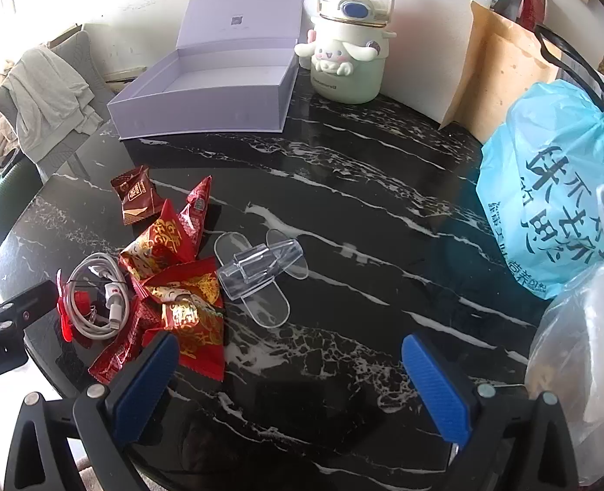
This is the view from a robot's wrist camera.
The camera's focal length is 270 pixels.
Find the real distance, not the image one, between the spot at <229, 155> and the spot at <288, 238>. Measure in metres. 0.120 m.
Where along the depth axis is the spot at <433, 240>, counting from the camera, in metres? 0.209 m.
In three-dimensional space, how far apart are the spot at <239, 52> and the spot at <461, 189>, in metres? 0.411 m.
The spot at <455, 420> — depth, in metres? 0.058 m.
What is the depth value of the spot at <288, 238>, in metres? 0.204 m.
